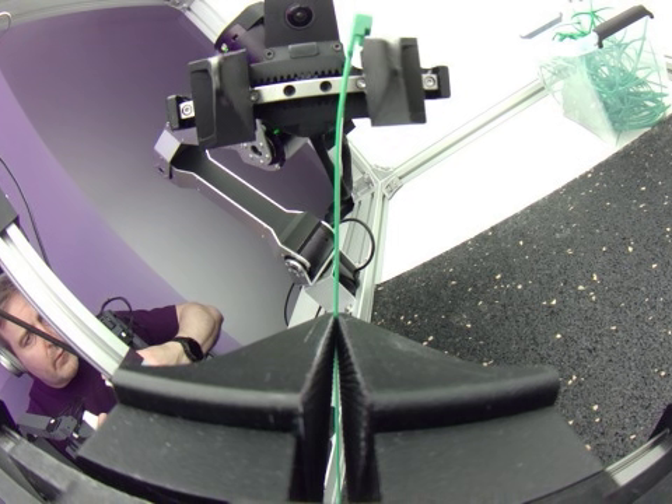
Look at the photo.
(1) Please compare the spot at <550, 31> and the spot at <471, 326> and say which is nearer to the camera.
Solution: The spot at <471, 326>.
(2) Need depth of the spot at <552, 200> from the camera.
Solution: Approximately 0.341 m.
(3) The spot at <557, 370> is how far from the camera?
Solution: Approximately 0.207 m.
